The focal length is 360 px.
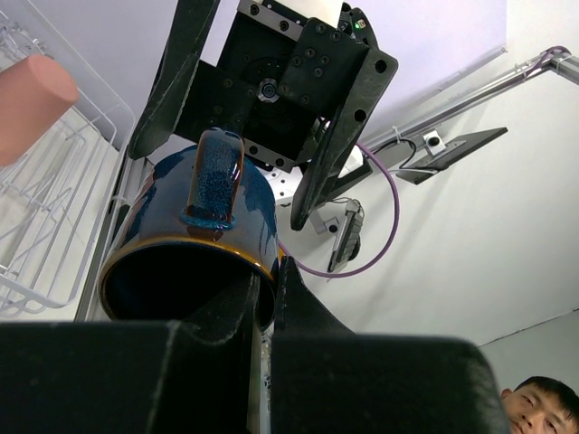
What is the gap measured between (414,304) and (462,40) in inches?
49.00

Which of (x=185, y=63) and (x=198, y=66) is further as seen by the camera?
(x=198, y=66)

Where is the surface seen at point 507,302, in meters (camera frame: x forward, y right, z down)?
(1.926, 1.208, 0.457)

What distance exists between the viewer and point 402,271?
4.873 ft

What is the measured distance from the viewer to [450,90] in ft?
2.928

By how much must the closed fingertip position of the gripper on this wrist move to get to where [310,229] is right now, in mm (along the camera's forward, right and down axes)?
(931, 75, 12)

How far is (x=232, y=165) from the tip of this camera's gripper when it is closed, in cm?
5.4

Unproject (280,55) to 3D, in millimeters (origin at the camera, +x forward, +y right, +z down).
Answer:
(229, -5, -106)

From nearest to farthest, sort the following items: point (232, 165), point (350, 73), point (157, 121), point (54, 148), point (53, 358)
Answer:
point (53, 358), point (232, 165), point (157, 121), point (350, 73), point (54, 148)

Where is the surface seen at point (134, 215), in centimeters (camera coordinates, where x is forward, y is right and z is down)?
(12.6, -5.5, -0.1)

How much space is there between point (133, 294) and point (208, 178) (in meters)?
0.059

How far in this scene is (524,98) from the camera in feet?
3.235

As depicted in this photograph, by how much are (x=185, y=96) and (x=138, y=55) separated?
0.560m

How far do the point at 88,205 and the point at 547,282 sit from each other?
7.061ft

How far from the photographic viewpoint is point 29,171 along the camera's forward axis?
50.2 centimetres

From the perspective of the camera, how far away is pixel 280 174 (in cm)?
58.3

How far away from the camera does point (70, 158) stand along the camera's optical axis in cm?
58.9

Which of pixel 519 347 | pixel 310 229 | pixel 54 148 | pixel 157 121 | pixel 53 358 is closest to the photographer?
pixel 53 358

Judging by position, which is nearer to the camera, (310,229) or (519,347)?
(310,229)

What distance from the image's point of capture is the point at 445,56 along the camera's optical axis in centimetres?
82.3

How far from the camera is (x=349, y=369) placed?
31 mm

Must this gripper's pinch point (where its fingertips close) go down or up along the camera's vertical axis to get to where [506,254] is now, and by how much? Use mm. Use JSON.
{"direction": "down", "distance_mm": 139}

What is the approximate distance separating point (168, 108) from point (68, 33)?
0.606 m

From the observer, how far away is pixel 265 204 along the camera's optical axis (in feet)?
0.458

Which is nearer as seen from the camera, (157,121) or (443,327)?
(157,121)

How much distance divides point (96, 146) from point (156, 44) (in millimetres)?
223

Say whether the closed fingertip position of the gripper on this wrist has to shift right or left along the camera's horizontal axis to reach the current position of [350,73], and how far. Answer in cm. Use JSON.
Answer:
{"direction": "right", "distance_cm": 4.4}
